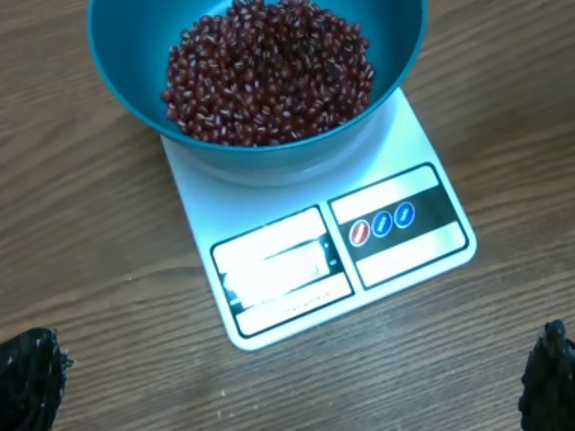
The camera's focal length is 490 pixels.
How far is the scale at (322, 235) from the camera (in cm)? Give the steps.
Physical span ≈ 15.0 cm
Opposite edges: (198, 248), (439, 164)
Span in pixels = √((439 − 198)² + (248 − 164)²) = 255 px
Distance = focal length × physical span / span in pixels = 490 × 15.0 / 255 = 28.8 cm
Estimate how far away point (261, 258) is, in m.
0.28
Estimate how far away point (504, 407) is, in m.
0.27
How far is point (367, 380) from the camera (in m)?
0.27
